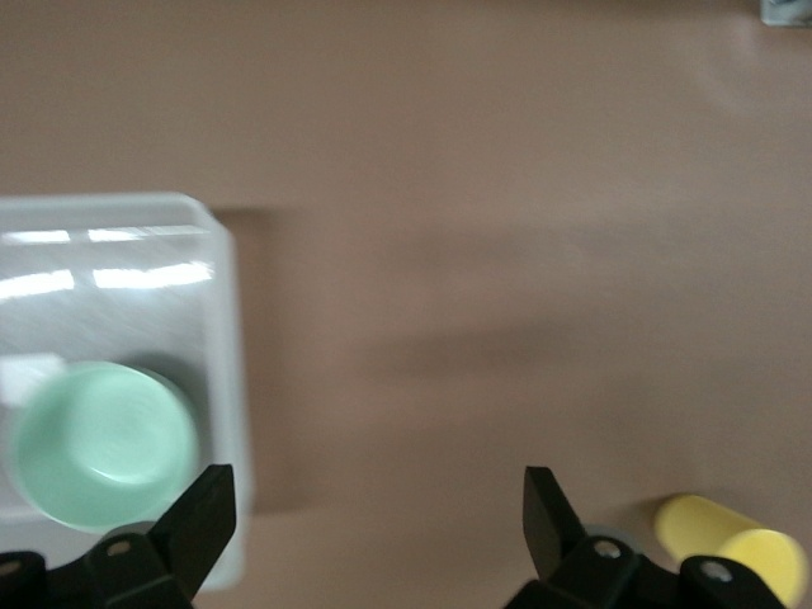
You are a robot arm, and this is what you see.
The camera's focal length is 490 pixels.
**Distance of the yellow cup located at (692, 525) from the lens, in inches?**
16 inches.

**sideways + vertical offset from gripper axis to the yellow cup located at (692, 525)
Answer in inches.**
Right 10 inches; down 6 inches.

